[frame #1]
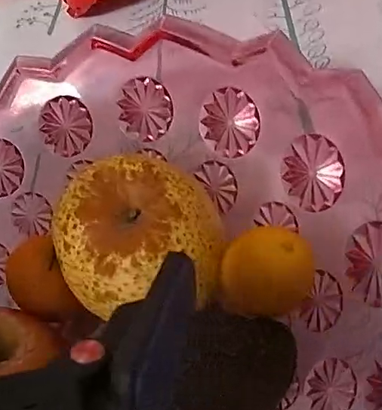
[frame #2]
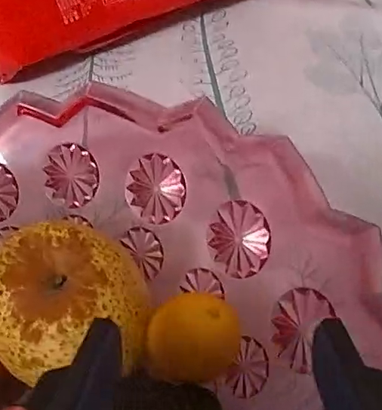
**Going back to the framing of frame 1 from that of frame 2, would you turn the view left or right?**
left

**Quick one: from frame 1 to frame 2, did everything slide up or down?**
down

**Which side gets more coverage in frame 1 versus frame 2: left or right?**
left

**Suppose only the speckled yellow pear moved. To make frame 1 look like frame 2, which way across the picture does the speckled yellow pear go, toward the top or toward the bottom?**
toward the bottom

